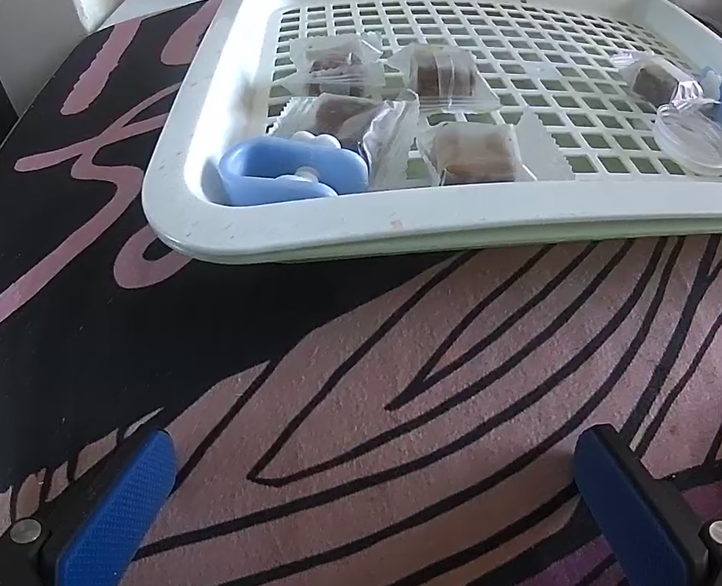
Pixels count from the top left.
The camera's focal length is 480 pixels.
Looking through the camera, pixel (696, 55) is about 23.0 cm away.
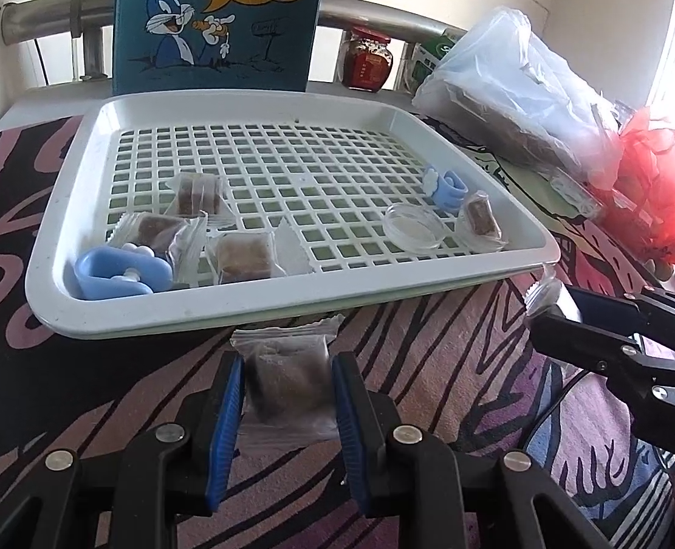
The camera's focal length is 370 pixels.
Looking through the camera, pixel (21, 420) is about 10.0 cm away.
